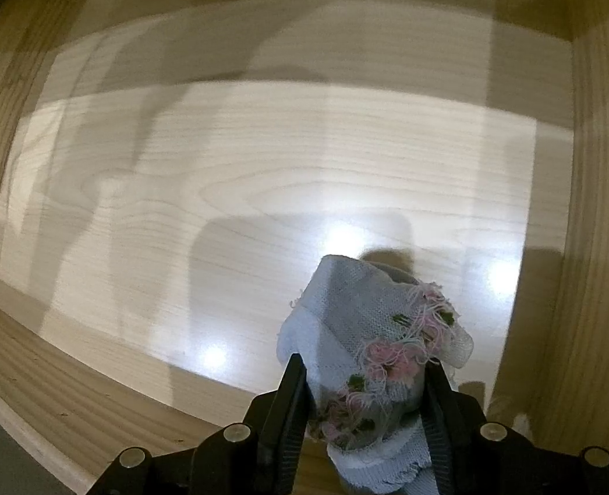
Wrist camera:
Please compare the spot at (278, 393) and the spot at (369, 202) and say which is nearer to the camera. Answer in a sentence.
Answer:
The spot at (278, 393) is the nearer one.
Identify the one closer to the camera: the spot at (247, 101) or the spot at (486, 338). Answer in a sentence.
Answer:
The spot at (486, 338) is closer to the camera.
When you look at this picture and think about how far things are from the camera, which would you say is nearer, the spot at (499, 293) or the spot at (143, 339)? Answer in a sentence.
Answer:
The spot at (499, 293) is closer.
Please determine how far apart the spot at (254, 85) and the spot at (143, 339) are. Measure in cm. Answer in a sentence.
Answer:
It's about 12.8 centimeters.
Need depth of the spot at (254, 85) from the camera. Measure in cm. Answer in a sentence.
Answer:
The spot at (254, 85) sits about 15.1 centimeters away.
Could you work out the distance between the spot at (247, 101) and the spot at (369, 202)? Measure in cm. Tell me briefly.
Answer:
About 7.3 centimeters apart.
